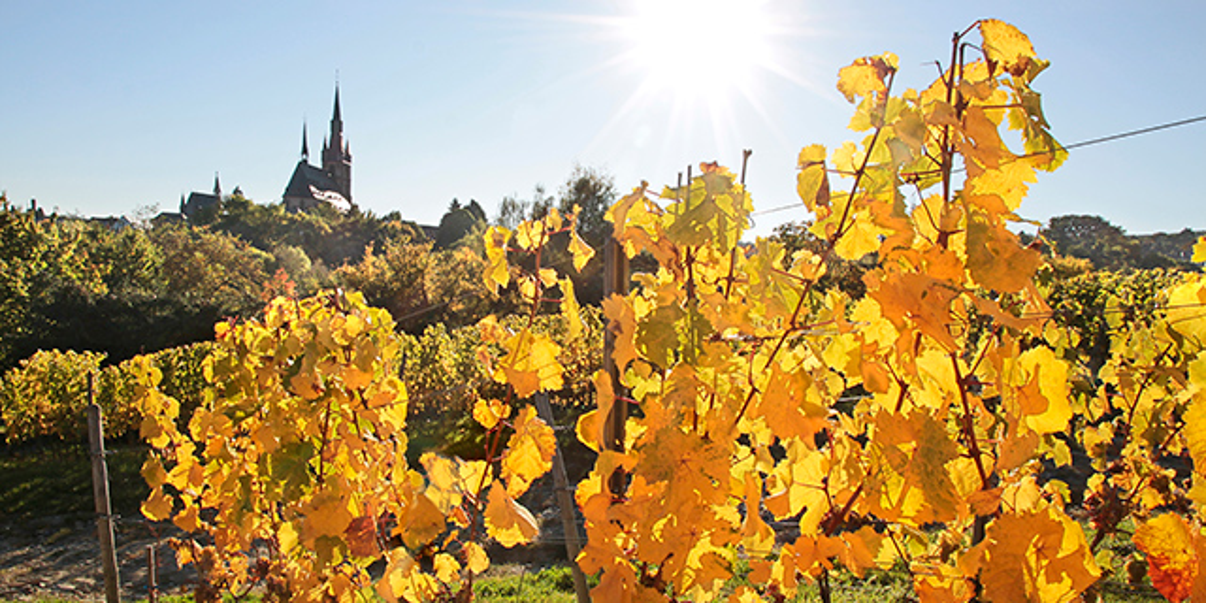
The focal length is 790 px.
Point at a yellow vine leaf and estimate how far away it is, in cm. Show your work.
Pixel: (914, 304)
Edge pixels: (867, 276), (958, 345)
Size in the image = √((958 - 867)² + (345 - 276)²) = 114 px
Physical size ≈ 25.0 cm
Distance from the camera = focal length × physical size / size in the image = 790 × 25.0 / 114 = 173.2 cm
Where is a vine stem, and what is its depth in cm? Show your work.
Pixel: (824, 251)
Edge pixels: (733, 428), (896, 74)
Size in the image = √((896 - 733)² + (428 - 74)²) = 390 px
Physical size ≈ 97.7 cm
Distance from the camera = focal length × physical size / size in the image = 790 × 97.7 / 390 = 197.9 cm
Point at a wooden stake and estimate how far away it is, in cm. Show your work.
Pixel: (609, 360)
Edge pixels: (613, 236), (615, 496)
Size in the image = √((615 - 613)² + (496 - 236)²) = 260 px
Physical size ≈ 98.2 cm
Distance from the camera = focal length × physical size / size in the image = 790 × 98.2 / 260 = 298.4 cm
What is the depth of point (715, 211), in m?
1.997
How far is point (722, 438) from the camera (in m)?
1.967
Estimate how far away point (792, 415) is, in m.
1.903
